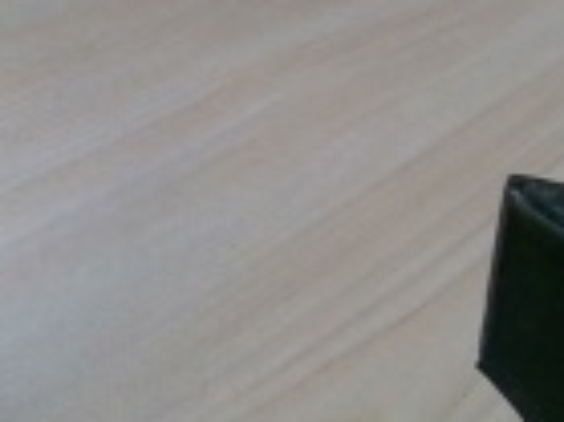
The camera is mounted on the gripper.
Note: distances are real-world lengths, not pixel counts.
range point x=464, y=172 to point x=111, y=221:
0.09m.
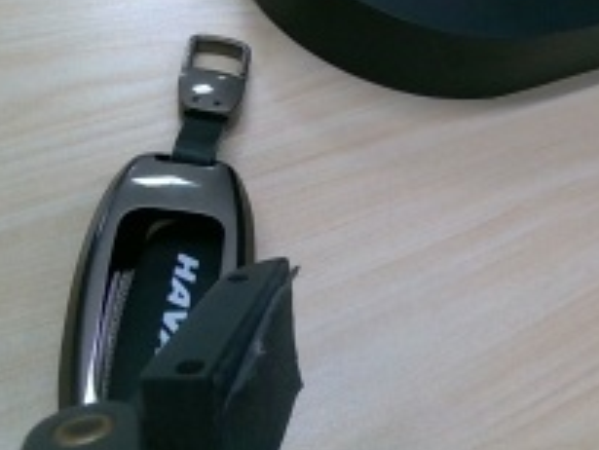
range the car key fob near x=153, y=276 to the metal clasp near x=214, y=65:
0.10m.
